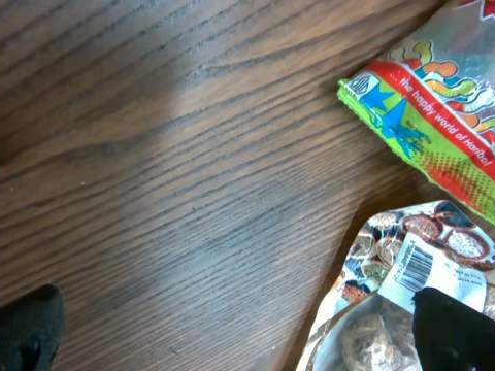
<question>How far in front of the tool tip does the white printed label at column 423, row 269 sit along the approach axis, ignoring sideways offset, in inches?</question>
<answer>2.6</answer>
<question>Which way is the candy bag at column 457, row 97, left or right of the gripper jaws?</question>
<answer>right</answer>
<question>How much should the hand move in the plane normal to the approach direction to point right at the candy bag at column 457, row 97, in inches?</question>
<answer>right 3.5 / up 1.8</answer>
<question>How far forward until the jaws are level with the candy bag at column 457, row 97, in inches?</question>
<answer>2.5</answer>
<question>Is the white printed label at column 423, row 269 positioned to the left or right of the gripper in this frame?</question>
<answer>right</answer>
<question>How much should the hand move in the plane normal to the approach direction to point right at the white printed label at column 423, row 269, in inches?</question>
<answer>right 3.9 / down 1.7</answer>
